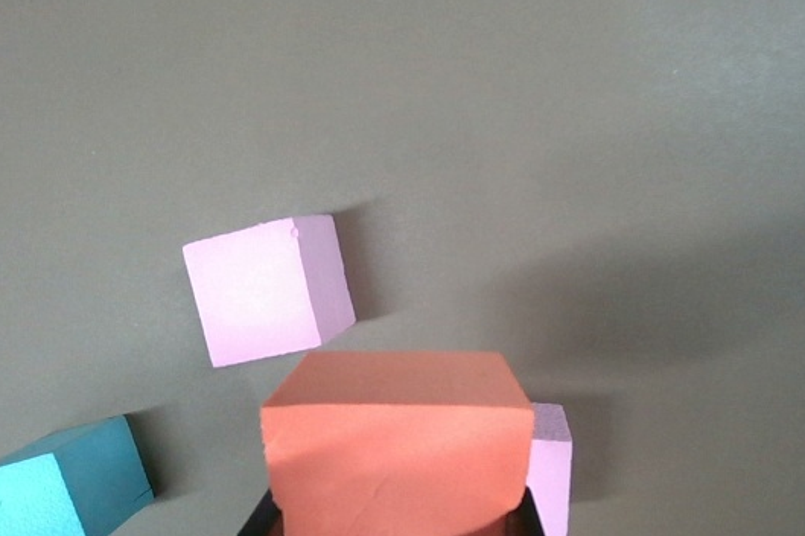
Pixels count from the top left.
Would shoving the pink block at x=268, y=282 leftward bring it closer to the middle of the picture? no
Moving the center of a region of interest from the blue block at x=61, y=492 over to the pink block at x=268, y=282, is the horizontal move to the left or right? right
By the rule that equal-sized things look smaller with distance, which of two equal-sized objects at these positions would seem smallest, the orange block at x=399, y=449 or the pink block at x=268, y=282? the pink block
In OpenGL-style texture coordinates with v = 0 at the bottom of the image, which has the smaller v, the orange block at x=399, y=449 or the pink block at x=268, y=282? the orange block
Starting at the camera, which would the arm touch after the shorter straight move, the orange block at x=399, y=449 or the pink block at x=268, y=282? the orange block
The arm sets a ruler down so it separates the orange block at x=399, y=449 from the blue block at x=61, y=492. Which side of the ruler is the orange block at x=399, y=449 on in the image, left or right? right
